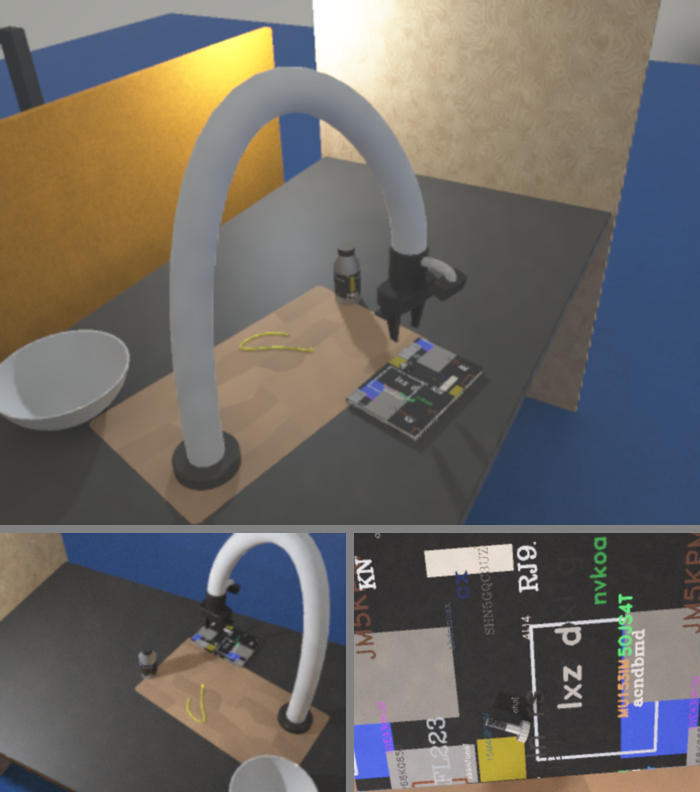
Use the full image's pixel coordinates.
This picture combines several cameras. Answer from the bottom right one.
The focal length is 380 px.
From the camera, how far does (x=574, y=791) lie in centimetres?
19.5

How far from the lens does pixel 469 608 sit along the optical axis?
0.162m

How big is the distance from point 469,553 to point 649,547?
0.243 ft

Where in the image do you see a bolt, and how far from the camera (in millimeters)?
(511, 727), 167 millimeters

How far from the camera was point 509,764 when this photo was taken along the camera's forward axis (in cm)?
17.8

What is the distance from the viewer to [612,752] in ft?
0.597

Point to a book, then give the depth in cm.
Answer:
(540, 630), 16.7 cm

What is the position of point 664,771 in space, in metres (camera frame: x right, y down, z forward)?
(0.070, 0.056, 0.198)

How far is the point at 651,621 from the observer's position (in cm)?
17.1

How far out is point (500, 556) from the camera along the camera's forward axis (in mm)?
159

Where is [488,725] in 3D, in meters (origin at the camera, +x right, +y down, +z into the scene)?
(-0.017, 0.028, 0.167)

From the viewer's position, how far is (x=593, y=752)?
0.594ft

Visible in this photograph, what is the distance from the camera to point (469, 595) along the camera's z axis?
0.528 ft
